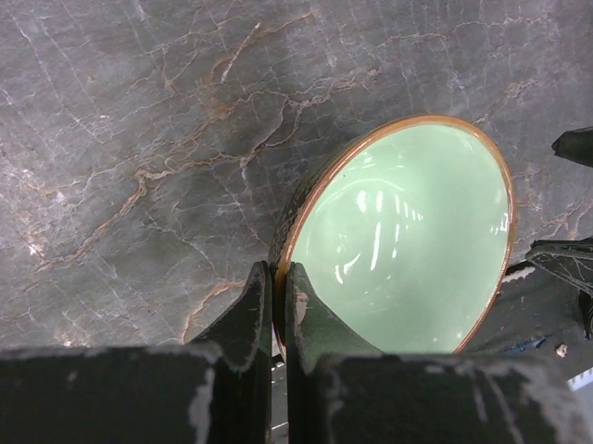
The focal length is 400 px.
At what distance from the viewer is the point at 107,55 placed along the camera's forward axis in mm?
164

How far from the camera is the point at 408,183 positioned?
186 mm

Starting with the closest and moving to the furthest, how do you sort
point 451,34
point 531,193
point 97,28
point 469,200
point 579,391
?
point 97,28
point 469,200
point 451,34
point 531,193
point 579,391

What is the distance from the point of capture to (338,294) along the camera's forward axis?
0.193 metres

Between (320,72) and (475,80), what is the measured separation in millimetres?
105

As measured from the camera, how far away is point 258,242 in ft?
0.676

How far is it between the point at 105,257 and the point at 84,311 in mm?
26

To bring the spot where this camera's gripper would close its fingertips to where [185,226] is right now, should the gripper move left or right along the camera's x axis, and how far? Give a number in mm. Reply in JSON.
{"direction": "left", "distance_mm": 47}

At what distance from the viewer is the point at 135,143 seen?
174 millimetres

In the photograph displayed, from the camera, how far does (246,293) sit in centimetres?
11.0

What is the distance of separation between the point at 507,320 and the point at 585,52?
0.194 m

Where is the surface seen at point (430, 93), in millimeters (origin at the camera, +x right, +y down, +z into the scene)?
(77, -74, 231)

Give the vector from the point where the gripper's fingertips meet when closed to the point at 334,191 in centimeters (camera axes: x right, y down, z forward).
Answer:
(2.3, -3.3, 3.6)

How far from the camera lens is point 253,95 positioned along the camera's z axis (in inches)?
7.52

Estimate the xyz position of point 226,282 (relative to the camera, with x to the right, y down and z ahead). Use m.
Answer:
(-0.036, 0.031, 0.203)

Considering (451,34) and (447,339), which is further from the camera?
(451,34)

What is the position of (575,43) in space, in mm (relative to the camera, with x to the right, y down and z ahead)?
(187, -120, 271)

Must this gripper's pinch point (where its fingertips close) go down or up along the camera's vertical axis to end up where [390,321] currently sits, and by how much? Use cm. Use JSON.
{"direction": "down", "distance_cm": 2.9}

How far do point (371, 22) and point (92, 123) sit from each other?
0.146 meters

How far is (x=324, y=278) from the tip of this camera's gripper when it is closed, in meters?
0.047

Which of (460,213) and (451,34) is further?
(451,34)

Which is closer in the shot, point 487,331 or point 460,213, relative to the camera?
point 460,213

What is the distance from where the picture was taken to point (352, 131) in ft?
0.709

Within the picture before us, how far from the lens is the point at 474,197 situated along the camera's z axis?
17.9cm

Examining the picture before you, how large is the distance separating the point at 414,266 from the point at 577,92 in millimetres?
194

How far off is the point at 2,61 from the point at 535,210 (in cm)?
31.7

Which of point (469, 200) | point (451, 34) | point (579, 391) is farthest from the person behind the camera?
point (579, 391)
